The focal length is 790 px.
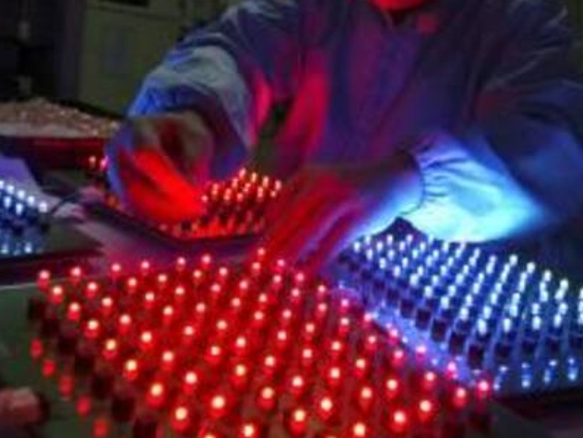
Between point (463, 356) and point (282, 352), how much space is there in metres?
0.17

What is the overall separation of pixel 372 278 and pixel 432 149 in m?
0.26

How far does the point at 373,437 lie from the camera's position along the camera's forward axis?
21.2 inches

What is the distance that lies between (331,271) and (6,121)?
80cm

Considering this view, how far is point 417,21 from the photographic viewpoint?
140 centimetres

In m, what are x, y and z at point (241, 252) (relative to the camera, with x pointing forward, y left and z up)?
(1.02, 0.06, -0.04)

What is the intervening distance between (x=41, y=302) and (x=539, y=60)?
90cm

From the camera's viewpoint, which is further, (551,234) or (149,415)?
(551,234)

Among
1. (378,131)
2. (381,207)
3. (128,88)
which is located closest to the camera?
(381,207)

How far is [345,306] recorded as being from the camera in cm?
73

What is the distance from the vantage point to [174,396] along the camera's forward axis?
563mm

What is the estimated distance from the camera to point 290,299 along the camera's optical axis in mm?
735

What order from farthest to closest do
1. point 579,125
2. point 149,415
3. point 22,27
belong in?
point 22,27 > point 579,125 > point 149,415

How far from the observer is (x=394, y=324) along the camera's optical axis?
76 cm

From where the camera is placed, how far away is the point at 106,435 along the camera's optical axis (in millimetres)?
523

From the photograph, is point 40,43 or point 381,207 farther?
point 40,43

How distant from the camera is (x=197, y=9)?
5658 millimetres

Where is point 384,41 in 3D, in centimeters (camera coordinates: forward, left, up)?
(144, -17, 33)

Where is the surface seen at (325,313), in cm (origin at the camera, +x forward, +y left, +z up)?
(71, -3, -8)

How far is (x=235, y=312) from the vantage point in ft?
2.29

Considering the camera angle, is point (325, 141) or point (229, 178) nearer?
point (229, 178)

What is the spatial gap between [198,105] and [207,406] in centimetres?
79

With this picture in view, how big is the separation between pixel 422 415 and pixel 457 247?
1.63ft
